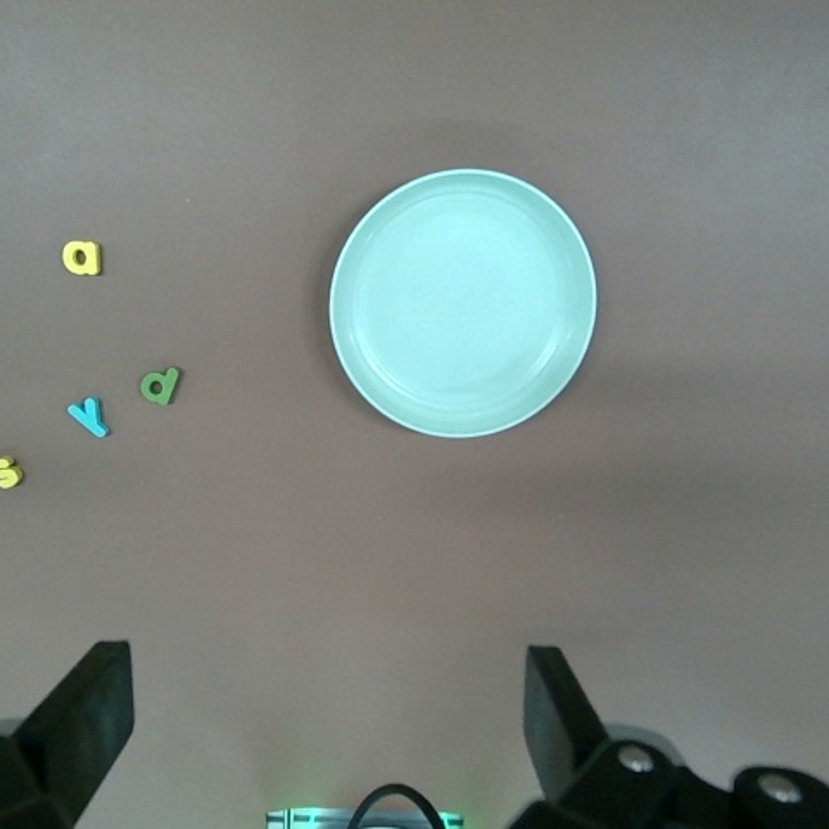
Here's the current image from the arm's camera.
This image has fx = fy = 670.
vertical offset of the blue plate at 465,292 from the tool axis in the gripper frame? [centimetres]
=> up 11.4 cm
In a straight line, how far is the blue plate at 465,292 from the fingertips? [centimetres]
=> about 39.0 cm
